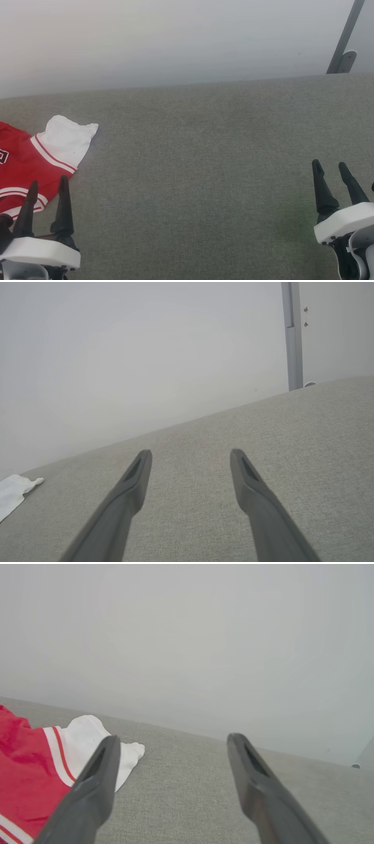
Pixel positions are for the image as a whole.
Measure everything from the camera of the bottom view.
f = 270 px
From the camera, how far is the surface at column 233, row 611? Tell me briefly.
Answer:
Roughly 53.4 cm.
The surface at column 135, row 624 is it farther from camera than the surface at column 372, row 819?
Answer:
Yep
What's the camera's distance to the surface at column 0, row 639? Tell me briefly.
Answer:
It's roughly 48.1 cm from the lens.
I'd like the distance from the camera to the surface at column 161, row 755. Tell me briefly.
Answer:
Roughly 36.2 cm from the viewpoint.
